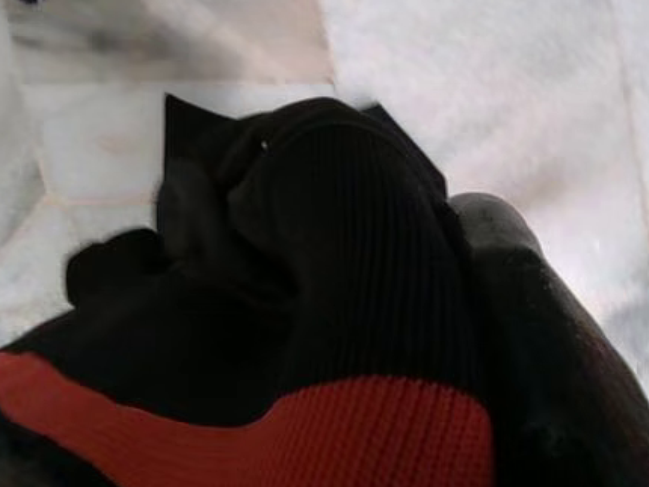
How far does the spot at pixel (387, 92) lie from the point of view of this shot (inches)?
The spot at pixel (387, 92) sits about 25.3 in away.
Determine the distance from the spot at pixel (249, 85) to the marble floor at (455, 11). I need it in inches.
~9.2 in
Distance of the spot at pixel (249, 85) from camera < 40 in?
Yes
